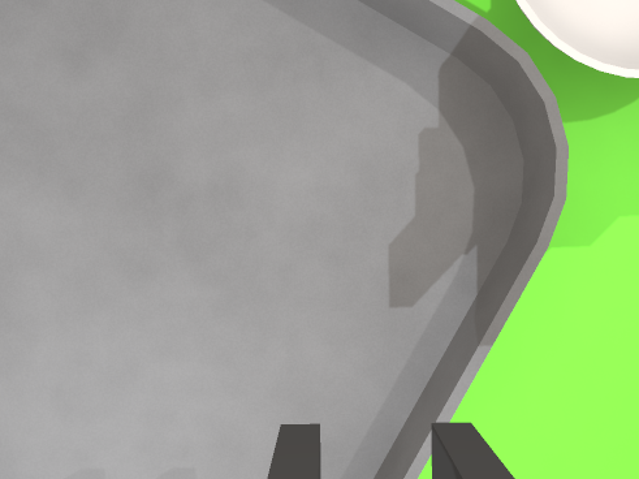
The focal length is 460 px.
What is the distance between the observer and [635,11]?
7.27 inches

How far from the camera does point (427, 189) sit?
0.184 meters

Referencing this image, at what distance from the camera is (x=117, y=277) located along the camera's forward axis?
181 millimetres

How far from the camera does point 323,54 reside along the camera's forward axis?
18.3 centimetres

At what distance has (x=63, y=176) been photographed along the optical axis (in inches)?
7.11

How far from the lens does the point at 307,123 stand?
7.19 inches

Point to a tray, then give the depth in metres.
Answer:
(197, 236), 0.182 metres

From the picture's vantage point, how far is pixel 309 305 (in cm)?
18.3

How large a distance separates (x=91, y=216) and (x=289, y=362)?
0.096 m

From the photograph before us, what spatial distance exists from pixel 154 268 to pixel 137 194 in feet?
0.097

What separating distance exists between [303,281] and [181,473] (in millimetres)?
90

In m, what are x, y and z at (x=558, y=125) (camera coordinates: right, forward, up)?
(0.083, 0.160, 0.039)

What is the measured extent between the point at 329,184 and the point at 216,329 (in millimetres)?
73

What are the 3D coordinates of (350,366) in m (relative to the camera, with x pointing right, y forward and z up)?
(0.012, 0.183, -0.051)

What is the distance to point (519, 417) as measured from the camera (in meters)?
0.187
